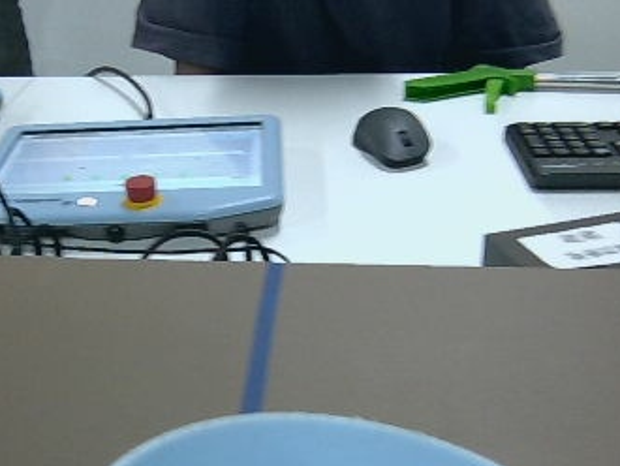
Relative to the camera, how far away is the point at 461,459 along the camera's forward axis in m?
0.18

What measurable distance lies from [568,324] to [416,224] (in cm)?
32.7

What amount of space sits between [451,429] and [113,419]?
0.15 metres

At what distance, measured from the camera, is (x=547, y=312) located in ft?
1.53

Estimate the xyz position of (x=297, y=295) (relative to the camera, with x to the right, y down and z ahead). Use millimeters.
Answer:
(-7, 35, 480)

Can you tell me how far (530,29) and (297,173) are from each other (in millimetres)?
433

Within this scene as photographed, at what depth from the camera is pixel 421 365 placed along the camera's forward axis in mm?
425

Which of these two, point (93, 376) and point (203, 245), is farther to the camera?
point (203, 245)

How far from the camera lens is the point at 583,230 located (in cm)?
62.3

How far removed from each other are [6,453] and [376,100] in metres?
0.77

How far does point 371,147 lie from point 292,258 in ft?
0.71

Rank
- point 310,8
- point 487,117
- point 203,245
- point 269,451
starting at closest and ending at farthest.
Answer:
point 269,451, point 203,245, point 487,117, point 310,8

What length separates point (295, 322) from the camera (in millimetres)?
458

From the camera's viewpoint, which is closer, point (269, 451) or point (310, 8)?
point (269, 451)

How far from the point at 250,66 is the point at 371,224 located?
1.476ft

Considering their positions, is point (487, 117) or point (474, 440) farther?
point (487, 117)

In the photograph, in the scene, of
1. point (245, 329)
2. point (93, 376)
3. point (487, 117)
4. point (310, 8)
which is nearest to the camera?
point (93, 376)

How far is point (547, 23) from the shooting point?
3.776 ft

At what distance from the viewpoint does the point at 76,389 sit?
405 mm

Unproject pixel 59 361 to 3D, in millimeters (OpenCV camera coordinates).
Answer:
(-126, 65, 425)

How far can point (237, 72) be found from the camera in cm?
115.9

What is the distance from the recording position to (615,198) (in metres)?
0.82

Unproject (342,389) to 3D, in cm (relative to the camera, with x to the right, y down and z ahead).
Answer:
(1.5, 7.4, 40.8)
